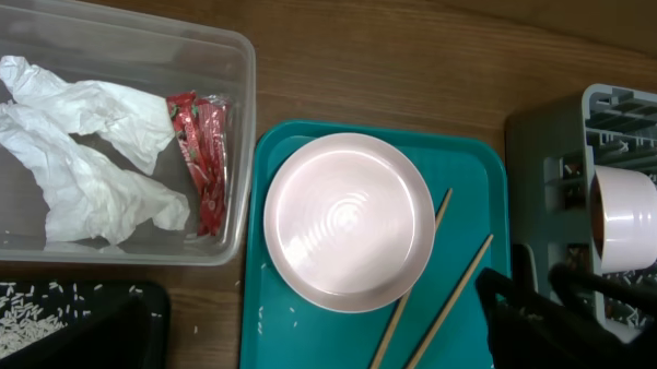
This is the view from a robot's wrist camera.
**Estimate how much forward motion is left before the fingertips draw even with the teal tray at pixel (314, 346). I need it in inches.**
About 7.2 in.

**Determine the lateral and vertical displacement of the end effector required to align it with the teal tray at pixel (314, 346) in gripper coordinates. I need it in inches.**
Left by 0.3 in, down by 9.1 in.

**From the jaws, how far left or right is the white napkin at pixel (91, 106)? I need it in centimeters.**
Left by 20.5 cm.

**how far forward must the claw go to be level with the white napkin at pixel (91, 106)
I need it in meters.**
About 0.243 m.

